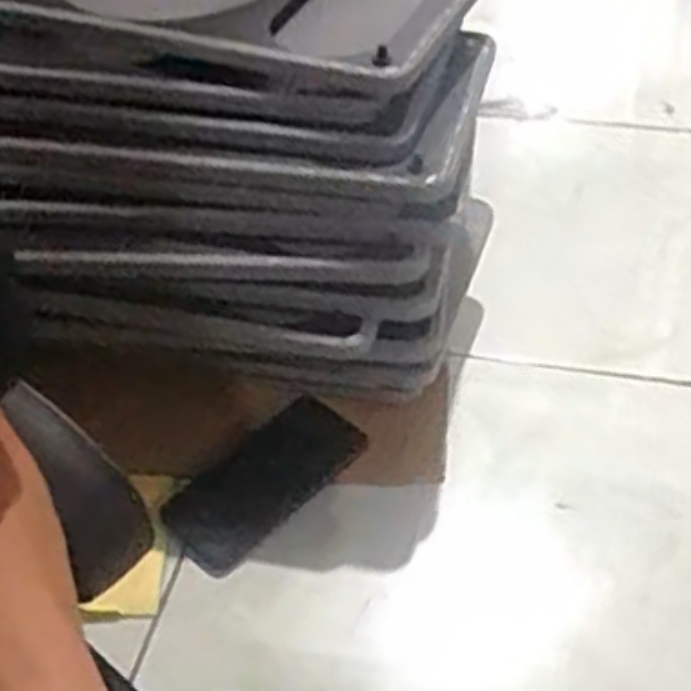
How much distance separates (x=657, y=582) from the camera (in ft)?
2.412

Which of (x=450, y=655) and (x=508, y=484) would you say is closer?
(x=450, y=655)

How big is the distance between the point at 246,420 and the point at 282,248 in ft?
0.565

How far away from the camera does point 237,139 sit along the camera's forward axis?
754 millimetres

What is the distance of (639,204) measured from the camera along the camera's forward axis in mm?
1093

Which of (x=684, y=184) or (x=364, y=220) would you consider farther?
(x=684, y=184)

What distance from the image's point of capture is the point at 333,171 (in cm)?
73.1

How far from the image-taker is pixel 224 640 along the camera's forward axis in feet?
2.352

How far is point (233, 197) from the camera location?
757 mm

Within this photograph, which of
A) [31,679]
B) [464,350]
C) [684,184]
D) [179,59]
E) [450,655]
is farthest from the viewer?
[684,184]

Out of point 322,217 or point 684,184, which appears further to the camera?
point 684,184

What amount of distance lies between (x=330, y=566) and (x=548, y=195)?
0.517m

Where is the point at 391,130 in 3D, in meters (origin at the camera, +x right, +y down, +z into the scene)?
(0.031, -0.146, 0.726)

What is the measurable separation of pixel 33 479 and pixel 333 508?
0.421 m

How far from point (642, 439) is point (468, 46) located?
34.2 centimetres

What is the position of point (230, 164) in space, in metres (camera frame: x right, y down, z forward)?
(-0.083, -0.128, 0.752)

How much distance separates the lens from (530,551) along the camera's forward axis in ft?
2.492

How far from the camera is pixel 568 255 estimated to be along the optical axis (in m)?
1.035

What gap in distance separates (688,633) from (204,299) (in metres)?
0.411

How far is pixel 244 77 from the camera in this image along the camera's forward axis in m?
0.755

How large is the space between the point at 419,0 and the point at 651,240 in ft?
1.237

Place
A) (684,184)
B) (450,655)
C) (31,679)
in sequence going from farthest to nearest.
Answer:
(684,184)
(450,655)
(31,679)

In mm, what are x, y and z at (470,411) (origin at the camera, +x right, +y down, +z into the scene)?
(103, 55, 861)
